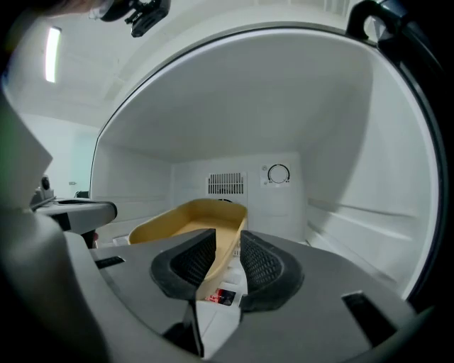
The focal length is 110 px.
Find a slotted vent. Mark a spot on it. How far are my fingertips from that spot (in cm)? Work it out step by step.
Where the fingertips would meet: at (220, 230), depth ≈ 10.7 cm
Slotted vent: at (229, 183), depth ≈ 25.3 cm
Forward = object depth - fingertip depth = 25.3 - 10.7 = 14.6 cm
Right of the fingertips ≈ 1.4 cm
Down from the fingertips ≈ -4.5 cm
Total distance = √(forward² + right² + down²) = √(14.6² + 1.4² + (-4.5)²) = 15.3 cm
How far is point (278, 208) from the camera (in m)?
0.21
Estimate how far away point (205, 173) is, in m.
0.27
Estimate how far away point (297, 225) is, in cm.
19.4
